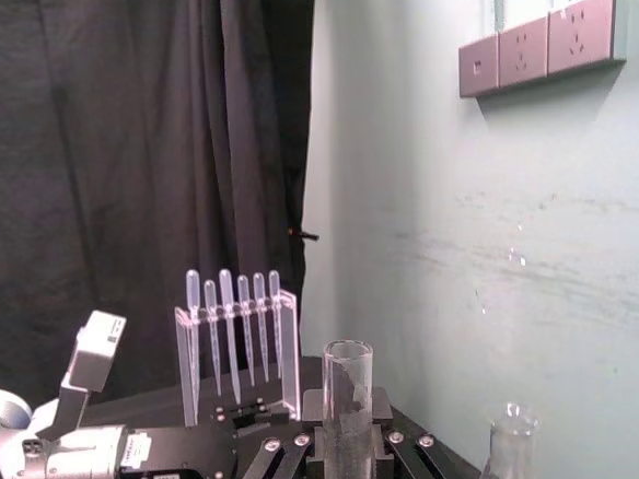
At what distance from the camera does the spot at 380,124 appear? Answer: approximately 1.093 m
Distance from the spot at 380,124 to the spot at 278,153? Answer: approximately 0.303 m
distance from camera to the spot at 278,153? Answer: approximately 0.944 m
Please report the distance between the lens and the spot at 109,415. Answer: approximately 0.652 m
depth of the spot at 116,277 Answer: approximately 1.127 m
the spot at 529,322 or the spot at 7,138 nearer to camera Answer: the spot at 529,322
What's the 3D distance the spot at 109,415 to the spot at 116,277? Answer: approximately 0.549 m
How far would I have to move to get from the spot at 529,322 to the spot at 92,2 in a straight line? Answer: approximately 1.181 m
